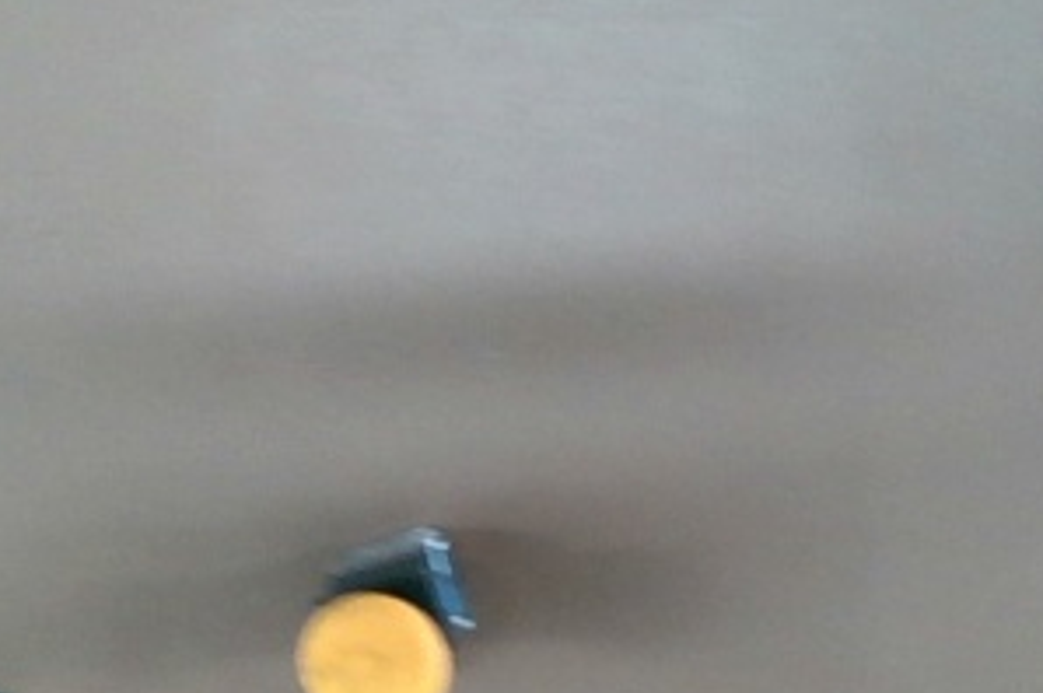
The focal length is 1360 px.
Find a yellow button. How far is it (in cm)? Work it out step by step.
Pixel: (372, 649)
Opposite edges: (299, 663), (453, 663)
Size in pixels = 453 - 299 = 154 px
Physical size: about 4.1 cm
Distance from the camera = focal length * physical size / size in pixels = 1360 * 4.1 / 154 = 36.2 cm
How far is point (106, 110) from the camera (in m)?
0.429
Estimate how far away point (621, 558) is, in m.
0.437
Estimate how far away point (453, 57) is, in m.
0.422
